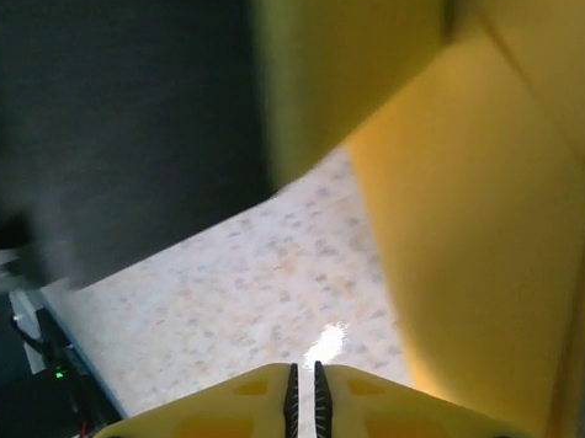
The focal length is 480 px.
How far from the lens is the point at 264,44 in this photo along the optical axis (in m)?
0.05

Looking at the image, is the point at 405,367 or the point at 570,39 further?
the point at 405,367

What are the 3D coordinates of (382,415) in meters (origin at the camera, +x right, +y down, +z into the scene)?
(0.013, 0.028, 0.069)

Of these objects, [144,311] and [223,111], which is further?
[144,311]

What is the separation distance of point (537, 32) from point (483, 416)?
56 millimetres

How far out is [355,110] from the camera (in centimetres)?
6.5

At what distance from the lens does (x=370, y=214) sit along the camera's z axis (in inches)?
4.18

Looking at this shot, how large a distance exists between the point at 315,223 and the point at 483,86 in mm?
55

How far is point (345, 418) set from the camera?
0.221 feet

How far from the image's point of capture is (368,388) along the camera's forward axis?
0.08 meters

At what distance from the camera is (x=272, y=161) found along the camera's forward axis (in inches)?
2.36

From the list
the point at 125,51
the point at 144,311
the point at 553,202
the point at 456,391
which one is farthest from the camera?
the point at 144,311

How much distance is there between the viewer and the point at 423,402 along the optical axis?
0.235ft

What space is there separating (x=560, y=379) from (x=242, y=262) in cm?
9.8

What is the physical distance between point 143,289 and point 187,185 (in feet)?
0.63

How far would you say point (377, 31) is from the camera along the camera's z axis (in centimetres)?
6.2

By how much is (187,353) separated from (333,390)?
154 millimetres

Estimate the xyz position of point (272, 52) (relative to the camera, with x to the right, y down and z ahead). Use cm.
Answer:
(-0.2, -1.9, 5.4)

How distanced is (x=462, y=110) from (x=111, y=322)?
0.907 feet

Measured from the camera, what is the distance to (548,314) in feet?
0.27

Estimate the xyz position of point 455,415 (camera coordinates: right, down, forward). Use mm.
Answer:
(23, 28, 68)

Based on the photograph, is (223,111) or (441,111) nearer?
(223,111)

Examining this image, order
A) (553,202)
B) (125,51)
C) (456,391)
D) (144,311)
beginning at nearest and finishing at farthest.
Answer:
(125,51) < (553,202) < (456,391) < (144,311)
